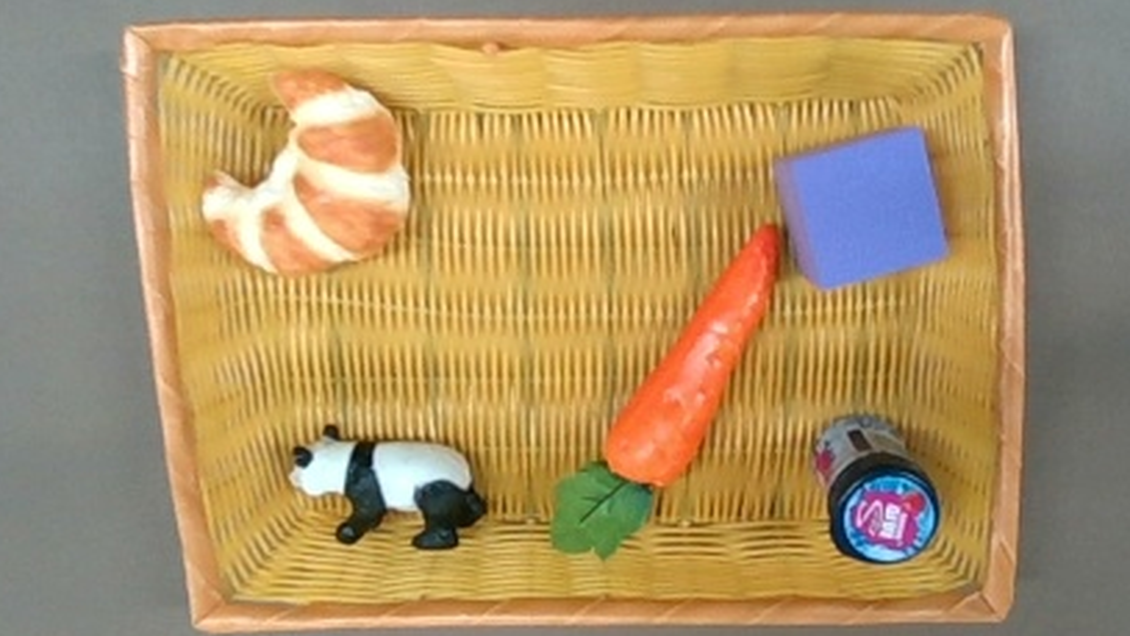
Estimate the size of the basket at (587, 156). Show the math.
True span ≈ 39.6 cm
Edge pixels: (151, 328), (1023, 316)
Apparent span = sqrt((1023 - 151)^2 + (328 - 316)^2) = 872 px
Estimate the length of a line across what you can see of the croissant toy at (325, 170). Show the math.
True span ≈ 9.6 cm
Edge pixels: (265, 269), (371, 96)
Apparent span = sqrt((371 - 265)^2 + (269 - 96)^2) = 203 px
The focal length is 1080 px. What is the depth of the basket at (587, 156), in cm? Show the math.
Distance = focal length * true span / apparent span = 1080 * 39.6 / 872 = 49.0 cm
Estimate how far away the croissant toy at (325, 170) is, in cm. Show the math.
Distance = focal length * true span / apparent span = 1080 * 9.6 / 203 = 51.1 cm
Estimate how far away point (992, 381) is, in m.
0.499
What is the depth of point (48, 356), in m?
0.556
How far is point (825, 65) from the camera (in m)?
0.499
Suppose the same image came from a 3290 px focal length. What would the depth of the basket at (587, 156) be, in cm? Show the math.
Distance = focal length * true span / apparent span = 3290 * 39.6 / 872 = 149.4 cm
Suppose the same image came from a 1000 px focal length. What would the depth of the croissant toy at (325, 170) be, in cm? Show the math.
Distance = focal length * true span / apparent span = 1000 * 9.6 / 203 = 47.3 cm
